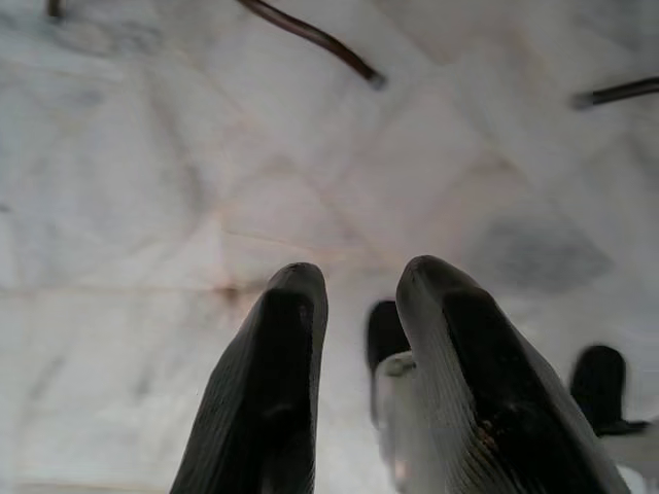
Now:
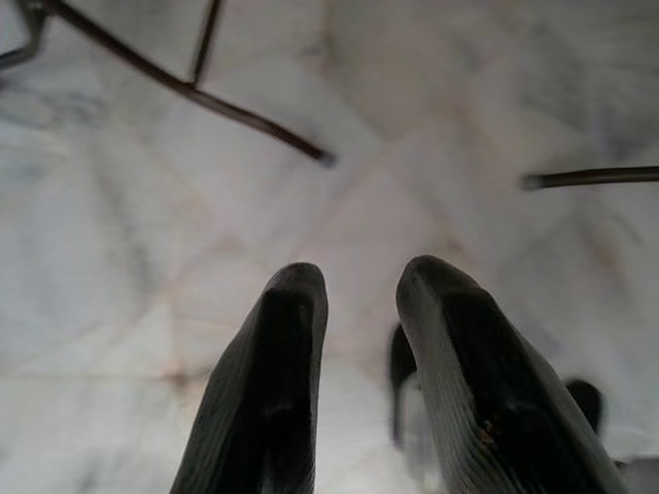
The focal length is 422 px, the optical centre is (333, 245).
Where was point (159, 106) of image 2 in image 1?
[212, 33]
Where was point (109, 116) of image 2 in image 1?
[164, 43]
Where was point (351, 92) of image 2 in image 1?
[402, 17]
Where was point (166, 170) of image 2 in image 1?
[218, 93]
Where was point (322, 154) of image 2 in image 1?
[374, 75]
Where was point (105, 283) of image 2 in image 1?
[158, 201]
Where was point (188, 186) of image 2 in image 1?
[240, 109]
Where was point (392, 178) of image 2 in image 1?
[444, 102]
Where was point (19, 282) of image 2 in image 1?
[76, 202]
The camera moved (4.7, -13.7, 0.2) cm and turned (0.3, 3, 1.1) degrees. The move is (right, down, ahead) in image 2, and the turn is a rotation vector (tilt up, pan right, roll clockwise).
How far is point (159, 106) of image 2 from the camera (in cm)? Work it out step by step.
Same point in image 1: (212, 33)
Lens distortion: small
Corrected for the turn = (212, 33) rotated by (-0.3, -3, -1.1) degrees = (184, 35)
Disparity in y = 35 - 106 = -71 px
Pixels from centre = 35 - 245 = -210 px
Depth = (focal length * move down - pixels from centre * move ahead) / disparity = (422 * (-13.7) - (-210) * 0.2) / (-71) = (-5781.4 - (-42)) / (-71) = -5739.4 / (-71) = 80.8 cm
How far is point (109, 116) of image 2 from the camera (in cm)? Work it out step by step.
Same point in image 1: (164, 43)
Lens distortion: small
Corrected for the turn = (164, 43) rotated by (-0.3, -3, -1.1) degrees = (134, 45)
Disparity in y = 45 - 116 = -71 px
Pixels from centre = 45 - 245 = -200 px
Depth = (focal length * move down - pixels from centre * move ahead) / disparity = (422 * (-13.7) - (-200) * 0.2) / (-71) = (-5781.4 - (-40)) / (-71) = -5741.4 / (-71) = 80.9 cm
